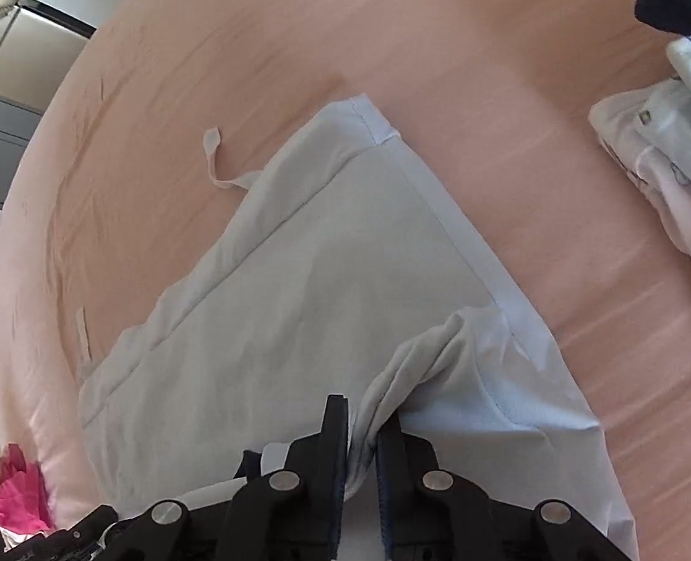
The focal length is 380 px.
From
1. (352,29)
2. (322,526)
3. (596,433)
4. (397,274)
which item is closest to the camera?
(322,526)

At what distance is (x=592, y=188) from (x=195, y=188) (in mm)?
270

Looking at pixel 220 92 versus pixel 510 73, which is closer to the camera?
pixel 510 73

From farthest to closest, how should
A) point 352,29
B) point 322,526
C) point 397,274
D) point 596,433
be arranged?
1. point 352,29
2. point 397,274
3. point 596,433
4. point 322,526

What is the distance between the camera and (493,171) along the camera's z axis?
181 mm

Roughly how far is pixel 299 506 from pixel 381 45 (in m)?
0.27

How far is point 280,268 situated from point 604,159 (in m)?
0.18

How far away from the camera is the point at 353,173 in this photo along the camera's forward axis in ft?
0.66

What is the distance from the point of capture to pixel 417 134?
0.669 ft

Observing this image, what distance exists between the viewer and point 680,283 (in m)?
0.13

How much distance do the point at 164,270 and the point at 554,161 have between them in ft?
0.90

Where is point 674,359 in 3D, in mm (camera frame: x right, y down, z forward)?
(151, 34, 123)

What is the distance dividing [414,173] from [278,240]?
84mm

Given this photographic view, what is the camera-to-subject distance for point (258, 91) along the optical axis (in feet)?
0.90

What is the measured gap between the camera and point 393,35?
0.23m

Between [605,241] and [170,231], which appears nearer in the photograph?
[605,241]

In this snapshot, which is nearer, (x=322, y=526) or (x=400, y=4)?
(x=322, y=526)

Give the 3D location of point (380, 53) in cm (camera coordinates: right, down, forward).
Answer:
(2.2, -15.7, 22.9)

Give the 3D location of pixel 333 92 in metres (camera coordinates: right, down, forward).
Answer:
(-0.009, -0.128, 0.238)

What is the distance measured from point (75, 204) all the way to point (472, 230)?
0.47 metres

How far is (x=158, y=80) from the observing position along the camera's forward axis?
362 mm

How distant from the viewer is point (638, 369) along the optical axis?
132 mm

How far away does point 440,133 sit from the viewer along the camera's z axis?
0.20m
